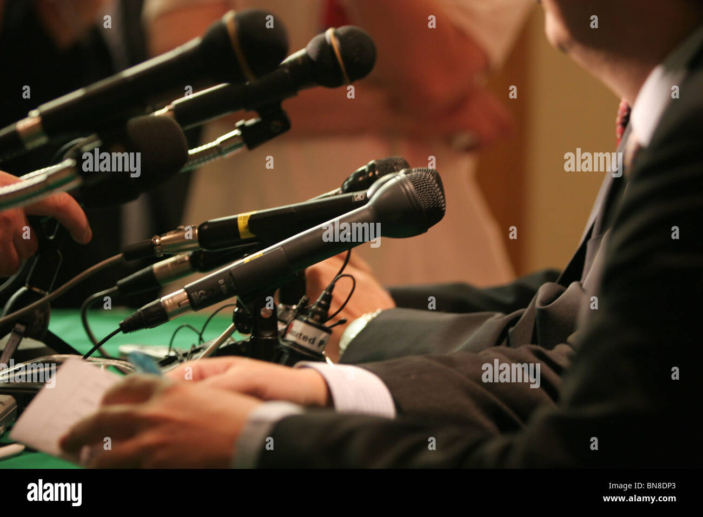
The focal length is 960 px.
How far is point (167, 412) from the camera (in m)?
0.554
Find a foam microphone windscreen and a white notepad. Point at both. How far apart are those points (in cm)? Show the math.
Foam microphone windscreen: at (133, 161), depth: about 61.9 cm
White notepad: at (63, 405), depth: about 58.0 cm
Gap in the image plane: about 15.5 cm
Depth gap = 61.9 - 58.0 = 3.9 cm
Straight-line distance = sqrt(gap in the image plane^2 + depth gap^2) = sqrt(15.5^2 + 3.9^2) = 16.0 cm
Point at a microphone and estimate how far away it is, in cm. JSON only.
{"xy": [308, 247], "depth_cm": 67.6}
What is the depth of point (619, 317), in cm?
50.9
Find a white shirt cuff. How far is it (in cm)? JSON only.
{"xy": [355, 389], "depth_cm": 63.5}
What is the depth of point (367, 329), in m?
0.910
